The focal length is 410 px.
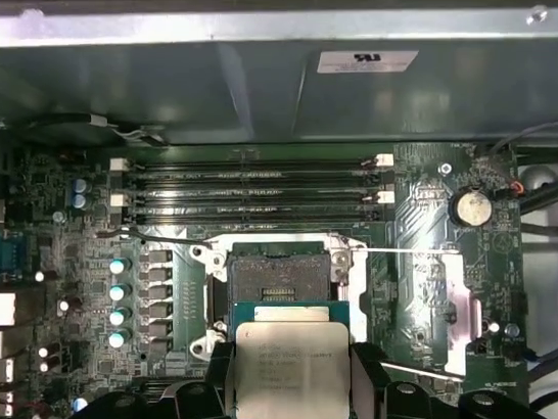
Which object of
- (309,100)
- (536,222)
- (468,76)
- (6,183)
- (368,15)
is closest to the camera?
(368,15)

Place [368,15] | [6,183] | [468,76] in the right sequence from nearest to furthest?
[368,15], [468,76], [6,183]

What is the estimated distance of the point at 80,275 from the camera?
9.21 inches

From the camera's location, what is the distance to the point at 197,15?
0.297 ft

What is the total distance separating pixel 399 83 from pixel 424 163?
100 mm

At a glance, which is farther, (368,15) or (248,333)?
(248,333)

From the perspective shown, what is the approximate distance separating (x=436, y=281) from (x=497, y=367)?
2.36 inches

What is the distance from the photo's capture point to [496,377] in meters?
0.24

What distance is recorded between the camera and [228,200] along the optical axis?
23.7 cm

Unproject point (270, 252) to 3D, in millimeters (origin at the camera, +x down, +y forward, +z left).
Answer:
(25, 234, 5)

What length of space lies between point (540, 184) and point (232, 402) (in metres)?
0.23

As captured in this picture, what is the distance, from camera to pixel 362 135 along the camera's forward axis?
0.764 ft

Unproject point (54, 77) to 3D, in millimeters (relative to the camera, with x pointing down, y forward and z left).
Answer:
(-49, 145, 83)

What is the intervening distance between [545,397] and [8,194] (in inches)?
13.21

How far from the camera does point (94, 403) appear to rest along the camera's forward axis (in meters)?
0.10

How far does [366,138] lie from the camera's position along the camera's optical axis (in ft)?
0.78

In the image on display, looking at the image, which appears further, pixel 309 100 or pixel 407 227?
pixel 407 227

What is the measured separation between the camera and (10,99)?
6.28 inches

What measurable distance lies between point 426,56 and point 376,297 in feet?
0.48

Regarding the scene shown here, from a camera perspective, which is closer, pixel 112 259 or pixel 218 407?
pixel 218 407

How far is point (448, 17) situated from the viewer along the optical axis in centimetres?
9.2

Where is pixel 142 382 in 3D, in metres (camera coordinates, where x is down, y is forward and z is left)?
(0.099, 0.230, 0.078)
